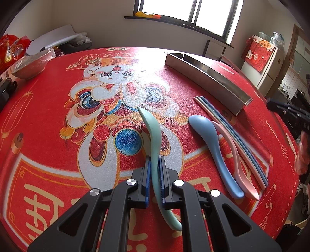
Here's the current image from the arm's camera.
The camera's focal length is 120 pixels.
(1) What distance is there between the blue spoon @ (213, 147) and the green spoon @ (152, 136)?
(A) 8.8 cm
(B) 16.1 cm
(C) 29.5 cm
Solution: (A)
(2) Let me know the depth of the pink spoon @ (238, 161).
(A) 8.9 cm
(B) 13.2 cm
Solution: (B)
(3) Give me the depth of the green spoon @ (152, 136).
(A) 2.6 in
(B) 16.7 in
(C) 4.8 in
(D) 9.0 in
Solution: (C)
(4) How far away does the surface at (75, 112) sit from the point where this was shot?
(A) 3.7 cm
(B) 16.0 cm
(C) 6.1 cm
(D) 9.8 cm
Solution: (B)
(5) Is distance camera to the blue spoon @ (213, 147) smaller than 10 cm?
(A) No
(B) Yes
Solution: (A)
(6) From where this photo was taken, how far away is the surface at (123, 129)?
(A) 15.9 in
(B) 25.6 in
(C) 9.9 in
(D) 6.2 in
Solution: (D)
